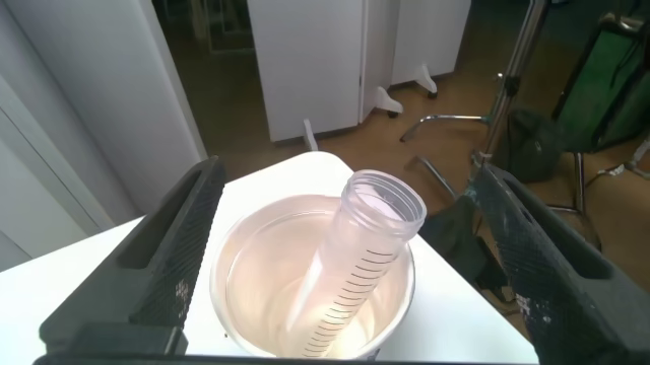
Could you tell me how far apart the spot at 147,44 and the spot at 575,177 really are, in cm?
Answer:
135.0cm
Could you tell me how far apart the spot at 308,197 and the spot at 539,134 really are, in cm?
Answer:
128.0cm
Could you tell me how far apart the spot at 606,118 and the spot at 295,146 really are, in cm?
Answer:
121.7cm
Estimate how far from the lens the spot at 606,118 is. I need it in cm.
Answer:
122.5cm
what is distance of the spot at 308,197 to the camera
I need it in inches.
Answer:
5.8in
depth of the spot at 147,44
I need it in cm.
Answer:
67.6cm
